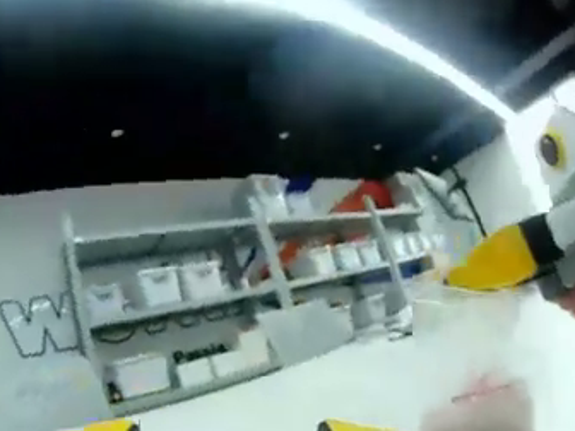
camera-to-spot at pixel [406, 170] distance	5.57 m
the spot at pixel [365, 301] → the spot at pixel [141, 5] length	3.03 m
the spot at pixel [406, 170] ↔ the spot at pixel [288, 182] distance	2.22 m
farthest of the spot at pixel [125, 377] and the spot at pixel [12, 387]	the spot at pixel [125, 377]
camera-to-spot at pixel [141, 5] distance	1.75 m
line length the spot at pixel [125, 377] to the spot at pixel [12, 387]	1.26 m
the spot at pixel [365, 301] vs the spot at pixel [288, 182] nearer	the spot at pixel [365, 301]
